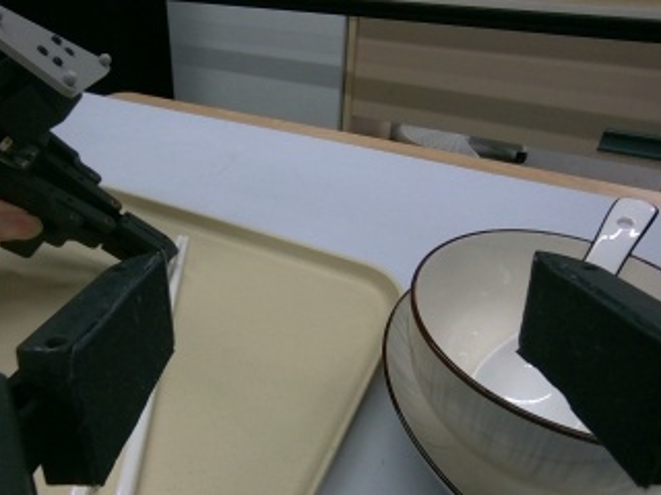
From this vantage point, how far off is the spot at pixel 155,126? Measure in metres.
0.524 metres

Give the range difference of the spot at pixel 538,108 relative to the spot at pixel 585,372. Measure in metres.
1.220 metres

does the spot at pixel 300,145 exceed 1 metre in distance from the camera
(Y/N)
N

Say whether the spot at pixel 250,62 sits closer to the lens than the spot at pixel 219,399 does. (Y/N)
N

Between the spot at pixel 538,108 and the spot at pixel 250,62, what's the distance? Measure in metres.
0.928 metres

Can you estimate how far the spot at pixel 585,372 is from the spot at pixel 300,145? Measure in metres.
0.438 metres

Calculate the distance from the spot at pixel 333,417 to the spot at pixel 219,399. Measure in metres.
0.053 metres

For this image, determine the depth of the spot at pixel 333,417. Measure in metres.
0.201 metres

